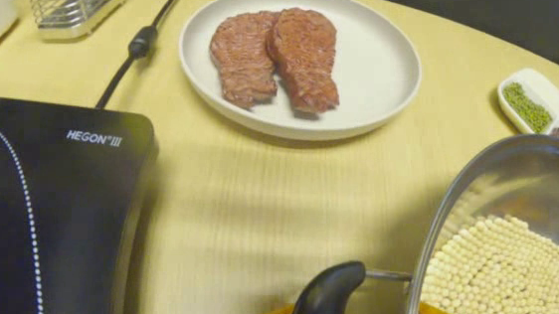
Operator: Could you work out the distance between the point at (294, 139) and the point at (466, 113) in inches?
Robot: 7.4 in
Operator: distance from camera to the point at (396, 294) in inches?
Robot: 7.0 in
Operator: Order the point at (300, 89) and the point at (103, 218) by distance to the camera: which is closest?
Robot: the point at (103, 218)
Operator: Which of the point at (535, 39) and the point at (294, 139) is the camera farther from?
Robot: the point at (535, 39)
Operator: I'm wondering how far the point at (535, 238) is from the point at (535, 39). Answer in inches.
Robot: 18.5 in
